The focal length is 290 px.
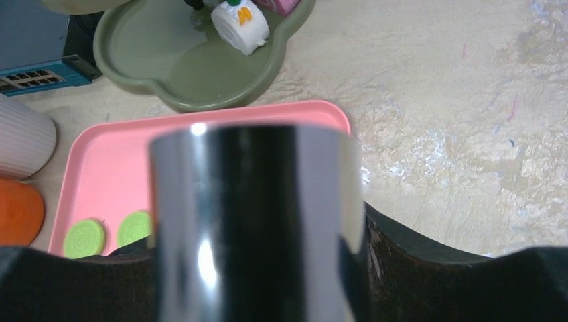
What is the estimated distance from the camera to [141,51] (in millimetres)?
357

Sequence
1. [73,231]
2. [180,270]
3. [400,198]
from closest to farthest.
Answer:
[180,270] → [400,198] → [73,231]

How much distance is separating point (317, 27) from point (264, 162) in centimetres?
29.3

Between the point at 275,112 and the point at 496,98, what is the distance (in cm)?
21.0

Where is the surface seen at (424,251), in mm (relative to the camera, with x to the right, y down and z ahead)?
(35, 22, 74)

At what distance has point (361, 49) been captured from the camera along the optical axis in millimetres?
309

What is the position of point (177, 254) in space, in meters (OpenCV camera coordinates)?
(-0.029, 0.023, 0.076)

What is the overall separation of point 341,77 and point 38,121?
34.1 cm

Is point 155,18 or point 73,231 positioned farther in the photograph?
point 155,18

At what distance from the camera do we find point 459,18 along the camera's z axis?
299 millimetres

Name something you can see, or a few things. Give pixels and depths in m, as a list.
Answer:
- glossy dark cylinder (258,222): 0.076 m

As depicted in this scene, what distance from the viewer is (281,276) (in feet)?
0.246

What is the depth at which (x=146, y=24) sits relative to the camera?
0.369 m

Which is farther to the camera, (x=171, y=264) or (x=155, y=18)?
(x=155, y=18)

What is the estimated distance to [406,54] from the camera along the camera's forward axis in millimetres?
298

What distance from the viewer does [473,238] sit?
0.238 m

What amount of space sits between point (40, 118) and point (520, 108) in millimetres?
502

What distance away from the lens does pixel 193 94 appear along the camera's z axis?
32.2 centimetres
